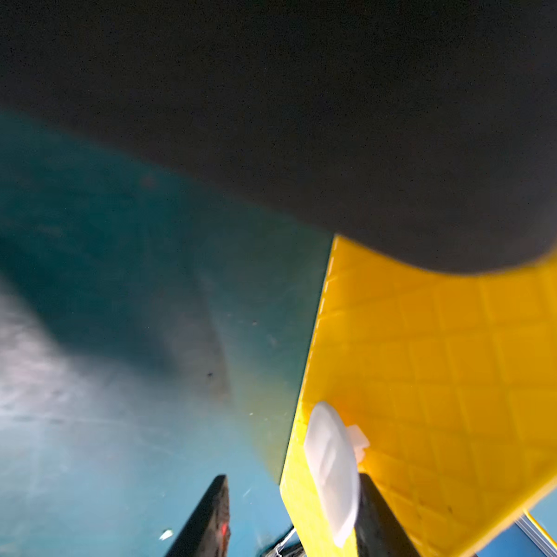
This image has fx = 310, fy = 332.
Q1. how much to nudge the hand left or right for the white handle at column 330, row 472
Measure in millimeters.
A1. right 12

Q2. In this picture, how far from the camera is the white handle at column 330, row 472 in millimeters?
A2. 96

